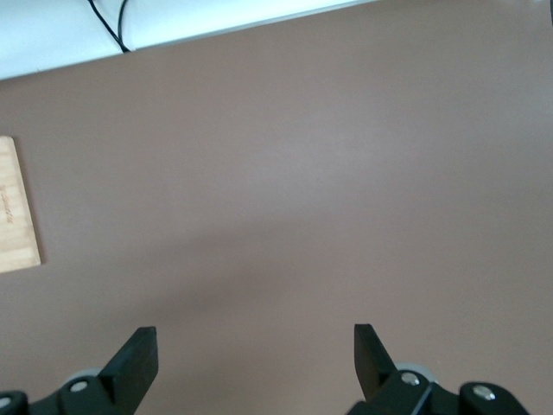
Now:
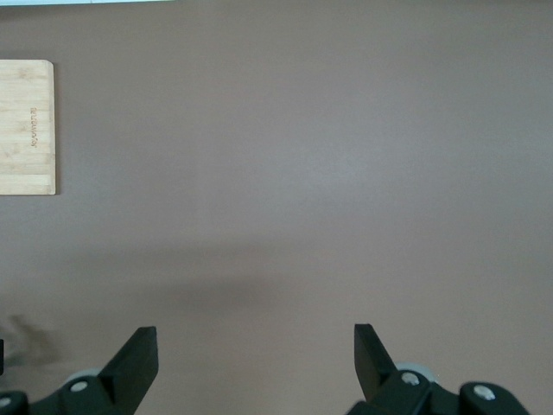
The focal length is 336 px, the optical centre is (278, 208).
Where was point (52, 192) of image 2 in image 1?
[37, 262]
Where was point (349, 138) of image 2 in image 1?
[314, 157]
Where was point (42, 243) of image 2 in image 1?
[38, 313]
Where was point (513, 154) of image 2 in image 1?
[471, 143]
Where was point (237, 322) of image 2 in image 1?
[241, 351]
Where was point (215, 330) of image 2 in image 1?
[222, 362]
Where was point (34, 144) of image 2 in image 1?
[9, 220]
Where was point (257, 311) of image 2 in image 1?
[257, 337]
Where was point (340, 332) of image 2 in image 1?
[339, 341]
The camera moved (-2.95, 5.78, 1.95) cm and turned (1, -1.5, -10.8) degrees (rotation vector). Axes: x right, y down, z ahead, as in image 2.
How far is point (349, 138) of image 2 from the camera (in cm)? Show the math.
Match in image 1: (314, 157)
Lens distortion: small
Without the rotation = (314, 157) rotated by (-1, 1.5, 10.8) degrees = (331, 171)
Disparity in y = 171 - 138 = 33 px
Pixels from centre = 171 - 208 = -37 px
Depth = (focal length * move down - pixels from centre * move ahead) / disparity = (336 * 5.78 - (-37) * 1.95) / 33 = (1942.08 - (-72.15)) / 33 = 2014.23 / 33 = 61.0 cm
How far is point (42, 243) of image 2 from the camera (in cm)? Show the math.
Match in image 1: (38, 313)
Lens distortion: small
Without the rotation = (38, 313) rotated by (-1, 1.5, 10.8) degrees = (34, 272)
Disparity in y = 272 - 243 = 29 px
Pixels from centre = 272 - 208 = 64 px
Depth = (focal length * move down - pixels from centre * move ahead) / disparity = (336 * 5.78 - 64 * 1.95) / 29 = (1942.08 - 124.8) / 29 = 1817.28 / 29 = 62.7 cm
